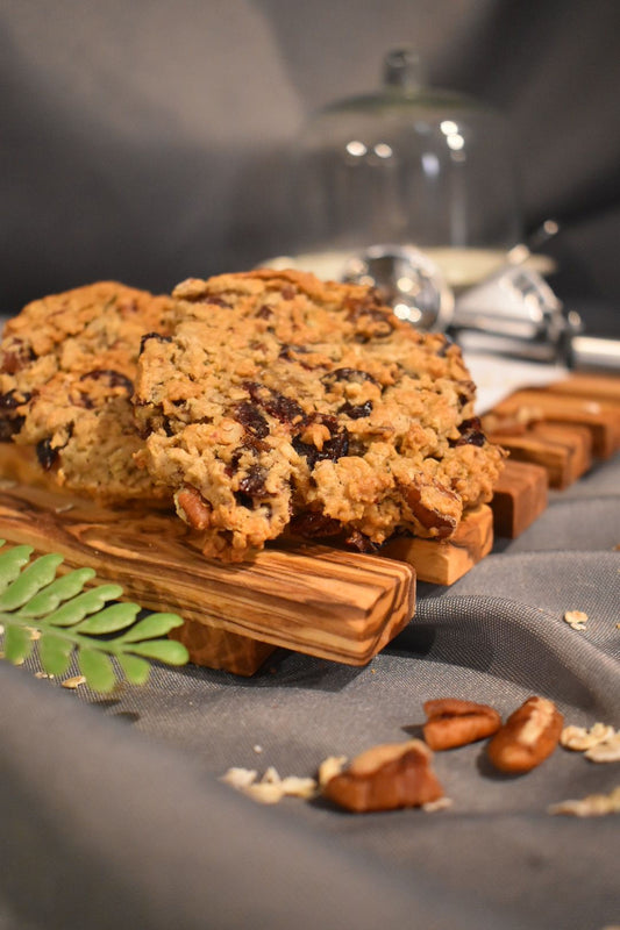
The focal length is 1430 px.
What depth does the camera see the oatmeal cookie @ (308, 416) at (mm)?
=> 354 mm
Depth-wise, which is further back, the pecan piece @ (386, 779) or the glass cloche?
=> The glass cloche
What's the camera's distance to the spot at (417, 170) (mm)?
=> 702 mm
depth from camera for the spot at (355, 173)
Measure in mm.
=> 713 mm
